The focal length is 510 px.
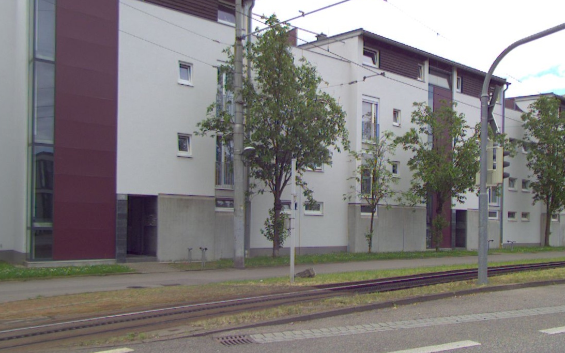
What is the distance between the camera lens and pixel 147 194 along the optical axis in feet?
65.5

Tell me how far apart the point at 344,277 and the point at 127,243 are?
11655 millimetres

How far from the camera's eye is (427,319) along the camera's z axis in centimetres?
785

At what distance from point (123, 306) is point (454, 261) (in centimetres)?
1420

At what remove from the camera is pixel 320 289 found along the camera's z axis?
11.5m

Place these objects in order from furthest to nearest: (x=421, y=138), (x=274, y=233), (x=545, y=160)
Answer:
(x=545, y=160) → (x=421, y=138) → (x=274, y=233)

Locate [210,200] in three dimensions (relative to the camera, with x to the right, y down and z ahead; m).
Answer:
(-2.92, 0.95, 20.89)

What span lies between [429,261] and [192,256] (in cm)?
929

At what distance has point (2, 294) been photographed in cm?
1161

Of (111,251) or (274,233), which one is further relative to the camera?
(274,233)

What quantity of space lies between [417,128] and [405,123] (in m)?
1.36

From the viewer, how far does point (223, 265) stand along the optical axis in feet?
58.3

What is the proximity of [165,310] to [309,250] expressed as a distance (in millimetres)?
15315

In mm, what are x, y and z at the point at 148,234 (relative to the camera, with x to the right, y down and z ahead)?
(-5144, 2186, 19694)

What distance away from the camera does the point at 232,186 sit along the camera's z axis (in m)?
18.2

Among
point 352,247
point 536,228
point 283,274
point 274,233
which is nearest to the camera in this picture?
point 283,274

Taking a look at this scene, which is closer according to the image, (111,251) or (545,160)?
(111,251)

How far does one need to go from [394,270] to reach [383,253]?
291 inches

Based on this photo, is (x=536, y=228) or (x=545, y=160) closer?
(x=545, y=160)

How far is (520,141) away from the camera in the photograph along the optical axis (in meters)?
35.4

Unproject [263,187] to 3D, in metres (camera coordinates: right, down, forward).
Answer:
(-0.85, 0.52, 23.26)

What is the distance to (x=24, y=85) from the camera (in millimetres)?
17872

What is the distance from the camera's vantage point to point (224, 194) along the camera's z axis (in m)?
21.4
